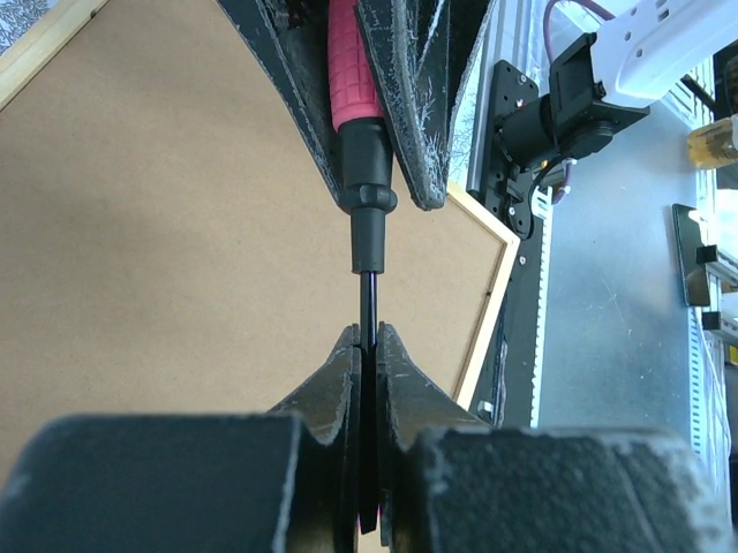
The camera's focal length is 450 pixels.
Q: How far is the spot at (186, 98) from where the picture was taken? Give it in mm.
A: 319
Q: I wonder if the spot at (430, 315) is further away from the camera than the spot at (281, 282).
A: Yes
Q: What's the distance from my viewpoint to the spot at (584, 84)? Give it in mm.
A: 384
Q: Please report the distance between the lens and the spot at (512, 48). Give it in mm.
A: 544
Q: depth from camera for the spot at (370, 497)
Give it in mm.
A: 108
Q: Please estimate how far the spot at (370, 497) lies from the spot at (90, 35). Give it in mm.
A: 336
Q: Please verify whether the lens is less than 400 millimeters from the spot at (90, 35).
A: Yes
